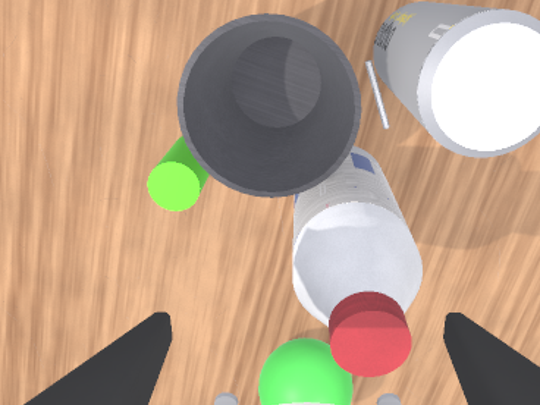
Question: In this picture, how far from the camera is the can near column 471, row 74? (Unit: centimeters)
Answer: Approximately 18.0 centimeters

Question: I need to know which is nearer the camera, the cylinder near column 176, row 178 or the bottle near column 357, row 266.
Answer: The bottle

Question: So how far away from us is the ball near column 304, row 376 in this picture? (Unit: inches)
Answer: Approximately 13.2 inches

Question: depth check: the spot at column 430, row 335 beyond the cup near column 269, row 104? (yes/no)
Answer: Yes

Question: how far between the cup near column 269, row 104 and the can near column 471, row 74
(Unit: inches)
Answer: Approximately 6.2 inches

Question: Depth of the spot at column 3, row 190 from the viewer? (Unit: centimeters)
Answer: Approximately 35.5 centimeters

